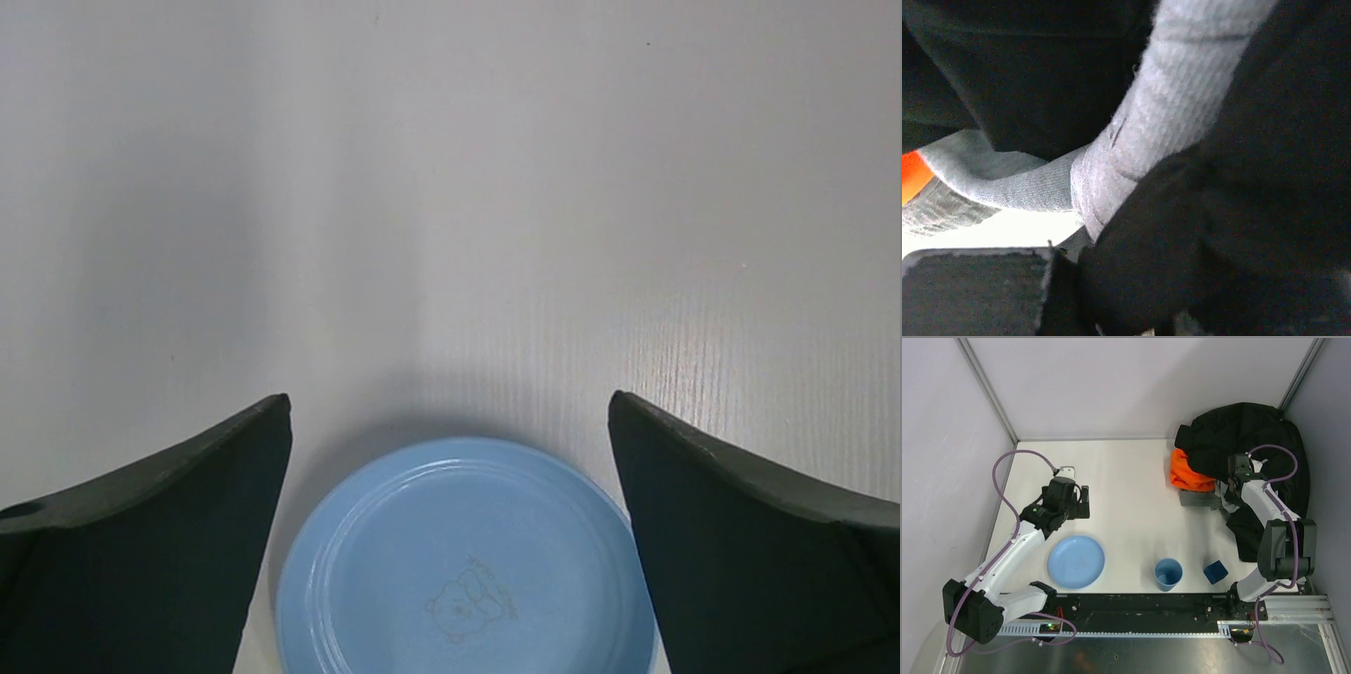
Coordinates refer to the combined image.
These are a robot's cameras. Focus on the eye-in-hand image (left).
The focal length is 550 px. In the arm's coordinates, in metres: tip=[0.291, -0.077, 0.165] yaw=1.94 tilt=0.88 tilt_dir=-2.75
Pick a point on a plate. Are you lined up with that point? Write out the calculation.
Plate: pixel (463, 563)
Spot straight below the gripper: (458, 372)
Error right in the image ~ 0.002 m
Error up in the image ~ -0.108 m
Image right, in the arm's axes = (cos(yaw), sin(yaw)) = (cos(1.94), sin(1.94)) = (-0.361, 0.933)
Image up, in the arm's axes = (-sin(yaw), cos(yaw)) = (-0.933, -0.361)
Move = error right * image right + error up * image up = 0.002 * (-0.361, 0.933) + (-0.108) * (-0.933, -0.361) = (0.100, 0.041) m
Target = tip + move = (0.291, -0.077) + (0.100, 0.041) = (0.391, -0.036) m
Distance to move = sqrt(0.100**2 + 0.041**2) = 0.108 m
Lined up (within 0.02 m)? 0.108 >= 0.02, so no
